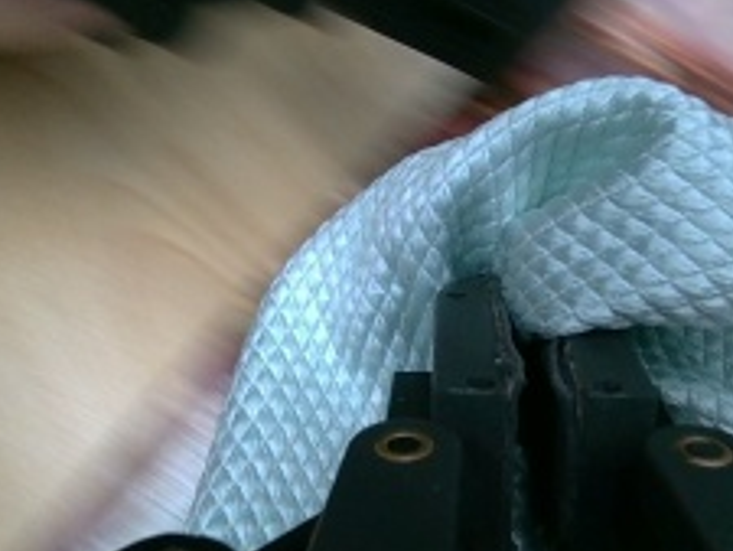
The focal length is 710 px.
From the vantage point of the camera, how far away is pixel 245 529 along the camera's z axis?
90 mm

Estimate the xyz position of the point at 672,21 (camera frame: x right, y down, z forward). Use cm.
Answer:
(6.3, -5.2, 14.2)

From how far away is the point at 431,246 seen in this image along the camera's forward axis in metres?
0.095

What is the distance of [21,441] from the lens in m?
0.124

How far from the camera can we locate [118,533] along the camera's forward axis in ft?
0.384

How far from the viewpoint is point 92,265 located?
0.442ft

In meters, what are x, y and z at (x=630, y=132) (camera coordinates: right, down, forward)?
(0.034, -0.018, 0.088)

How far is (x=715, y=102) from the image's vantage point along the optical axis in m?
0.134

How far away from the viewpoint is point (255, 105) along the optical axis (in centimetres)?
14.4

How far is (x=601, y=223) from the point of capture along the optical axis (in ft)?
0.286

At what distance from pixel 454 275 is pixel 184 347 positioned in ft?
0.177

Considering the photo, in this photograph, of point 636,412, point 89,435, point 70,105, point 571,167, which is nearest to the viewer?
point 636,412

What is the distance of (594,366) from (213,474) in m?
0.051

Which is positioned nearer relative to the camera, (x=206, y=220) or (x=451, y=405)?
(x=451, y=405)

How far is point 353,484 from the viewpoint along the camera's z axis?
0.065 m

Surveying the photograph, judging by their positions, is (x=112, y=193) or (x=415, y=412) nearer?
(x=415, y=412)

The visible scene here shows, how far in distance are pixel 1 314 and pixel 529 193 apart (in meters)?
0.096

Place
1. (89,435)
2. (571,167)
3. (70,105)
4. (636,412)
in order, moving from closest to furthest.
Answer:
(636,412) → (571,167) → (89,435) → (70,105)

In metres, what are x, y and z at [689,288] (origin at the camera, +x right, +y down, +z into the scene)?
(0.039, 0.002, 0.082)

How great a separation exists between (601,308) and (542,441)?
0.018 meters

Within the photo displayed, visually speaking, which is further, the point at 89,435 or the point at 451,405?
the point at 89,435

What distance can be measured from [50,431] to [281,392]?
0.051 meters

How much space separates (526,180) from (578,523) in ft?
0.147
